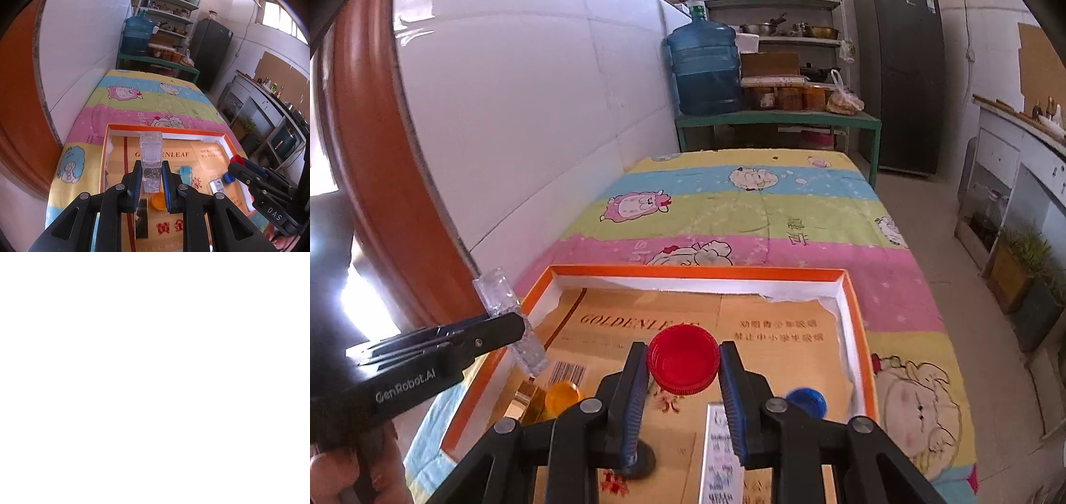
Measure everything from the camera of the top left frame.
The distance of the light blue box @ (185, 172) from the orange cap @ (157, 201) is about 2.8 in.
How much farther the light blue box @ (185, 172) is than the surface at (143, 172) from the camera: 3.1 in.
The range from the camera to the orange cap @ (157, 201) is 6.1 in.
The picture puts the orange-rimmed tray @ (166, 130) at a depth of 9.8 in.
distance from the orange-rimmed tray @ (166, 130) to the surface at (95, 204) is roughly 8.0 in
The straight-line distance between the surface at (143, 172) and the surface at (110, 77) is 18.7 in.
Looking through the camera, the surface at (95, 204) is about 2.6 in away.
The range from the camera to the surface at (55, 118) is 6.3 in.
